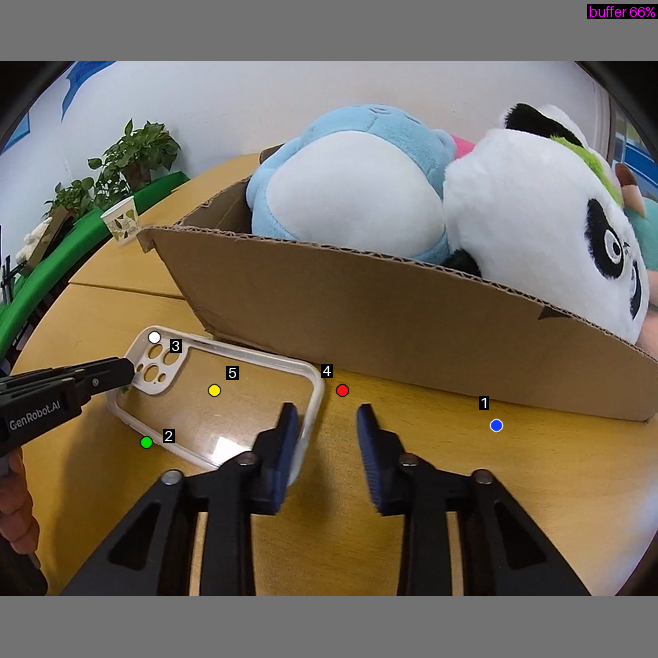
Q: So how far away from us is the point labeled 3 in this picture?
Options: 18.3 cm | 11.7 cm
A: 18.3 cm
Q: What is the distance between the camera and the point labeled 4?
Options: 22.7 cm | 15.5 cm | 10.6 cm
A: 15.5 cm
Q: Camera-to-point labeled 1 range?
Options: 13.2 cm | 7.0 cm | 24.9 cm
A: 13.2 cm
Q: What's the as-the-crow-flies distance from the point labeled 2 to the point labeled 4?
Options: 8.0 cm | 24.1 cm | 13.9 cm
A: 13.9 cm
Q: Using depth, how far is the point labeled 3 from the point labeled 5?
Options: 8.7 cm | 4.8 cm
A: 8.7 cm
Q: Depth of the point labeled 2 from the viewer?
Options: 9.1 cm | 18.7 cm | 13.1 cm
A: 13.1 cm
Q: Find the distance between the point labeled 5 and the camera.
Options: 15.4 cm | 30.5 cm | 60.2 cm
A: 15.4 cm
